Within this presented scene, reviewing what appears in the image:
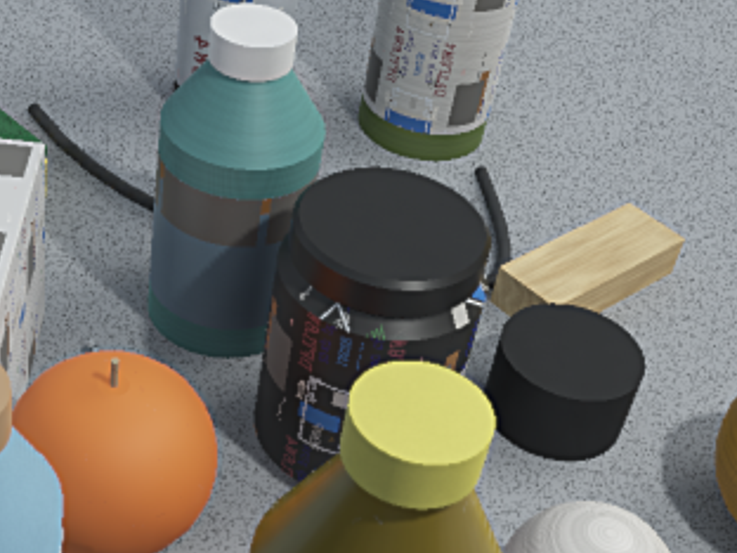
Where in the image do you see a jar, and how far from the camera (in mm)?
(364,301), 427 mm

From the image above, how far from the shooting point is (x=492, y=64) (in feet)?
2.107

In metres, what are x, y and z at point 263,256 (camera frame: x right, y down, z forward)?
(-0.039, -0.007, 0.504)

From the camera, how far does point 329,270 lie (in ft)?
1.401

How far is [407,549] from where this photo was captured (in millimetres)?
283

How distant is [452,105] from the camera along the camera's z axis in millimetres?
644

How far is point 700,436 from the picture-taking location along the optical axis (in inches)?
21.29

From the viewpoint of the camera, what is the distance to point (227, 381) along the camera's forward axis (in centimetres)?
52.2

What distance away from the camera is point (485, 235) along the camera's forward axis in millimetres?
449

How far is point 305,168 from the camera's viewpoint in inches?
19.35
